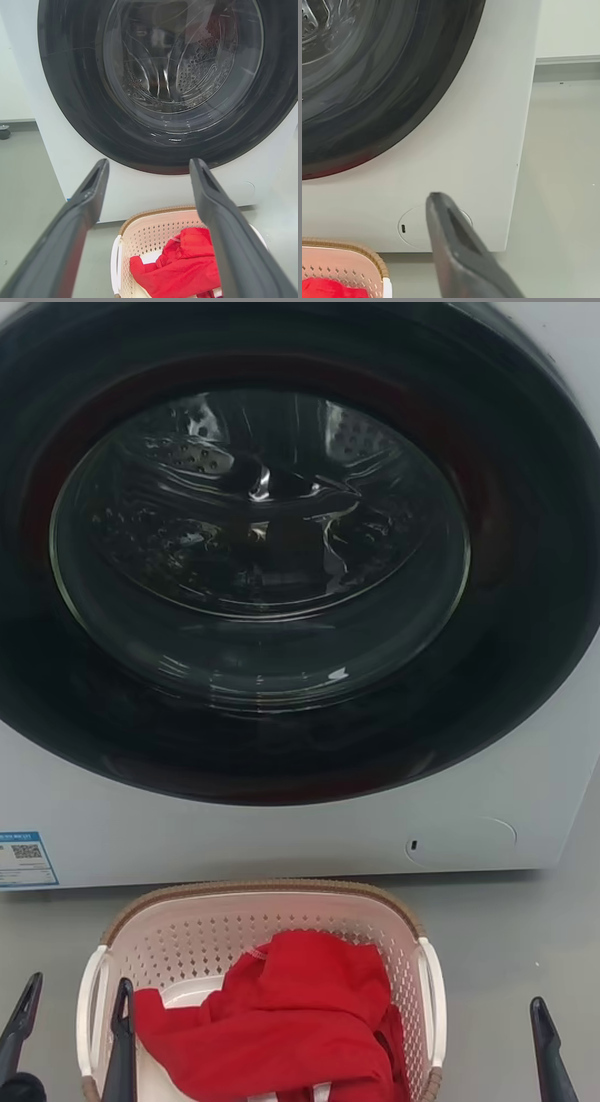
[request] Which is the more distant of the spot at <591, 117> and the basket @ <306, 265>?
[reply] The spot at <591, 117>.
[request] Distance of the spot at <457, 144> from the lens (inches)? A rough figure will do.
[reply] 19 in.
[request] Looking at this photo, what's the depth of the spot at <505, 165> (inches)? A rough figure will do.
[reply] 20 in.
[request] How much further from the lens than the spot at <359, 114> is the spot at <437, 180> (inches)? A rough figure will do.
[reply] 3 in.
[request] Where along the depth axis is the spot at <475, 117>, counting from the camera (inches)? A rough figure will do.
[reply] 18 in.
